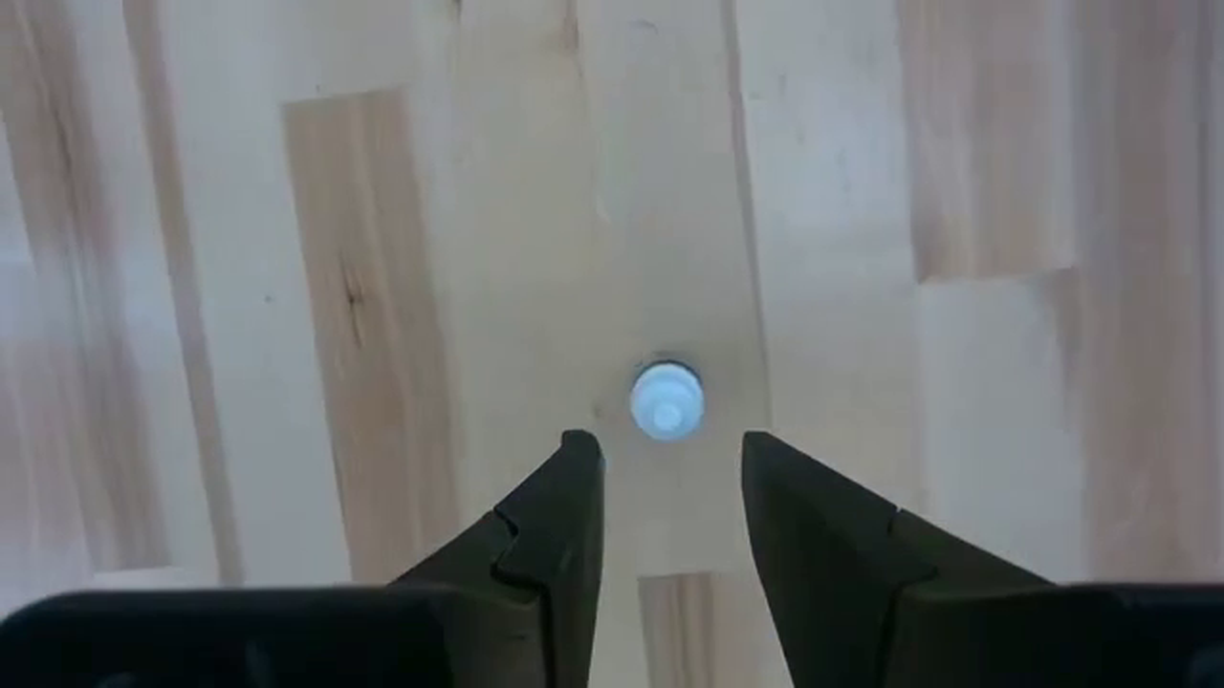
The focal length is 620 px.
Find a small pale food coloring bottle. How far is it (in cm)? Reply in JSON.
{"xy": [668, 404], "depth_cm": 14.6}
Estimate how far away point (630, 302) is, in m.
0.181
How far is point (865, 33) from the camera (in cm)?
17.0
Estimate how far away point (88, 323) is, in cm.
19.2
